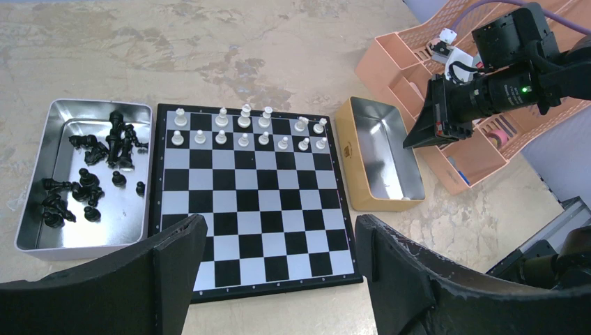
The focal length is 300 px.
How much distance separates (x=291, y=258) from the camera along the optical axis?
40.4 cm

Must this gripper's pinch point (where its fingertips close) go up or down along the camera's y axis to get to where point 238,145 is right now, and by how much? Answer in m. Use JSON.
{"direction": "up", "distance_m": 0.063}

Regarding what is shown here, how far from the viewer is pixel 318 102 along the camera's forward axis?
0.56 m

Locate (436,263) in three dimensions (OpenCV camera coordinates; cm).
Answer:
(4.0, 2.7, 8.6)

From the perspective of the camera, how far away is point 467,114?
0.43 metres

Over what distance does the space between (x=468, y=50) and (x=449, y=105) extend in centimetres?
32.7

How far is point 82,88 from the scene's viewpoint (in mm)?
435

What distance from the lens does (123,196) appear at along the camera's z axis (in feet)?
1.27

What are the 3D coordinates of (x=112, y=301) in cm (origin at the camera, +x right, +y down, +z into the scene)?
(-4.5, 3.2, 7.2)

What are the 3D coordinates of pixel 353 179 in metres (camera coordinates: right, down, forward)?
(0.086, 0.015, 0.479)

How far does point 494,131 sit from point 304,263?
0.51 meters

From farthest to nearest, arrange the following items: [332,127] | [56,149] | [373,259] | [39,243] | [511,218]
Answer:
[511,218] → [332,127] → [56,149] → [39,243] → [373,259]

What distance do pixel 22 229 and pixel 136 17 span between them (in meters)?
0.40

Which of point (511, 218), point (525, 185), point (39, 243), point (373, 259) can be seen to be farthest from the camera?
point (525, 185)

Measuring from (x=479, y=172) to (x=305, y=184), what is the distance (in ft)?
1.13

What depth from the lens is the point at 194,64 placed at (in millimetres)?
517

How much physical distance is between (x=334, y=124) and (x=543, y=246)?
1.531ft

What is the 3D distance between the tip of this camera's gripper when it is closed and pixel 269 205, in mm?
282

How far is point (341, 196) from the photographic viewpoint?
47.1 cm

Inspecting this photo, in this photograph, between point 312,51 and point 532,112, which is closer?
point 312,51

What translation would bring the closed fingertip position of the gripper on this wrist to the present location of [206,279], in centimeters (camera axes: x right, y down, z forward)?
(-10.5, 10.7, 21.2)

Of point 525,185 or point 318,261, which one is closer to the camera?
point 318,261

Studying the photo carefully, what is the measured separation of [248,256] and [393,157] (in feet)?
1.05

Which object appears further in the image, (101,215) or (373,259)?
(101,215)

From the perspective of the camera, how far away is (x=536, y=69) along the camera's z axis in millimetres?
350

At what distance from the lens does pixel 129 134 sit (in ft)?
1.37

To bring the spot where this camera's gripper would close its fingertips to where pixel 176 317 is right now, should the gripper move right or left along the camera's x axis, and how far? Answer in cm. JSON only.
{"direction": "left", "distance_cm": 3.8}
